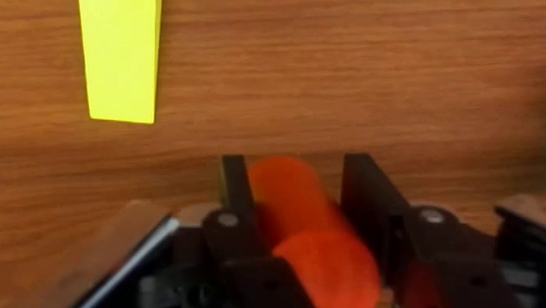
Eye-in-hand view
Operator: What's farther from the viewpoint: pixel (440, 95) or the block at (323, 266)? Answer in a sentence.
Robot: Ranking pixel (440, 95) and the block at (323, 266) by depth, the farther comes out as pixel (440, 95).
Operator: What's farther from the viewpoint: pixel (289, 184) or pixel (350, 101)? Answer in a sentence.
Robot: Ranking pixel (289, 184) and pixel (350, 101) by depth, the farther comes out as pixel (350, 101).
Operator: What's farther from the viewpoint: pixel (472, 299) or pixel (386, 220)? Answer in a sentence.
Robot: Ranking pixel (472, 299) and pixel (386, 220) by depth, the farther comes out as pixel (386, 220).
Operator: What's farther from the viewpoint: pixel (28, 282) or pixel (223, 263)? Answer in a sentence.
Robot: Ranking pixel (28, 282) and pixel (223, 263) by depth, the farther comes out as pixel (28, 282).
